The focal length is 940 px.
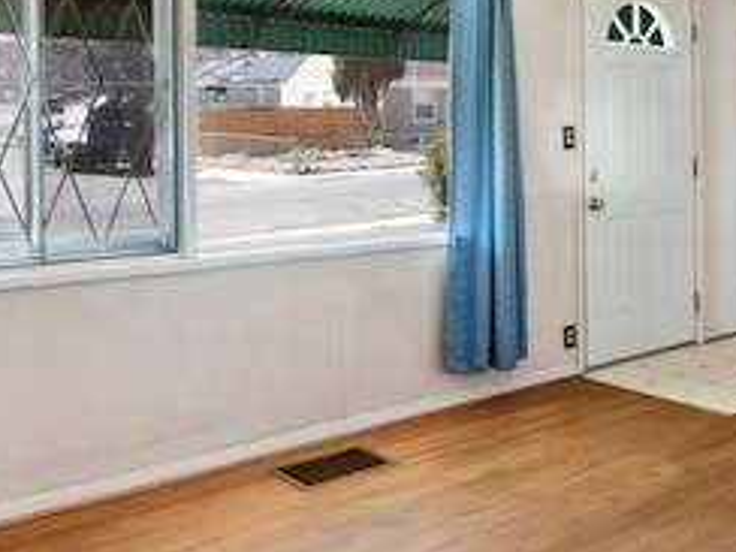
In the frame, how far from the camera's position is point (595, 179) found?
16.7ft

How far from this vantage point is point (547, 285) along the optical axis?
497 cm

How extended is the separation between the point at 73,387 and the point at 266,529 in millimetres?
887

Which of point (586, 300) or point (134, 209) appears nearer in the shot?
point (134, 209)

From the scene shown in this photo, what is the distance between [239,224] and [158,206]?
37cm

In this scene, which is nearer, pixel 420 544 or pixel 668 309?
pixel 420 544

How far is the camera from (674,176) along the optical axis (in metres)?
5.42

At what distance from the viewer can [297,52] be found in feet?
14.1

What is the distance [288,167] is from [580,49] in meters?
1.75

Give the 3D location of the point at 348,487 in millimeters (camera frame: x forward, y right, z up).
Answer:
(3802, -42, -782)

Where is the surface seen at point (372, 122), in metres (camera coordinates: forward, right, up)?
(4.59, 0.03, 0.75)

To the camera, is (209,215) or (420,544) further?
(209,215)

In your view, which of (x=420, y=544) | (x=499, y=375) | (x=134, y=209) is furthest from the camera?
(x=499, y=375)

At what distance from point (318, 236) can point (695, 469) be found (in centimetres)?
193

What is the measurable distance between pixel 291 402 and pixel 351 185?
3.37 feet

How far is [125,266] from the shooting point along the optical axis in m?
3.81

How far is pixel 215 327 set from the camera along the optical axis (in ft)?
13.3

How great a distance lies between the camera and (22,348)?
3.64 m

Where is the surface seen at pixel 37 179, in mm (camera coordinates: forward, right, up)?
(3707, -1160, 375)

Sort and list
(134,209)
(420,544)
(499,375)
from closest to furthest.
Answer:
(420,544), (134,209), (499,375)

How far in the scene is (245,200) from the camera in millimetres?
4234

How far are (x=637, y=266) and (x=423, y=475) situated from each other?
2.14 metres

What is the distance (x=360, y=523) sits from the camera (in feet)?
11.4
